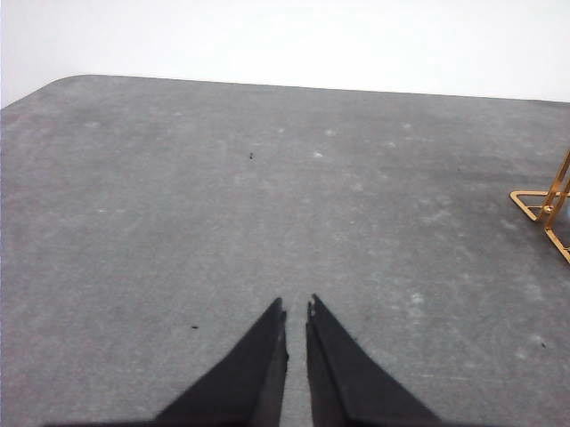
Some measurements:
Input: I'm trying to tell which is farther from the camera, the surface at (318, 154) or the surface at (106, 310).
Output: The surface at (318, 154)
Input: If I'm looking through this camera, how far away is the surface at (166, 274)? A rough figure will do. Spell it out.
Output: Twelve inches
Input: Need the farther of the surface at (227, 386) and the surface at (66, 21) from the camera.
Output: The surface at (66, 21)
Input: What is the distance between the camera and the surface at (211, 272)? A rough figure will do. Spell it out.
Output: Twelve inches
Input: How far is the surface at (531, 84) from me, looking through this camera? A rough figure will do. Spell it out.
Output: Twenty-seven inches
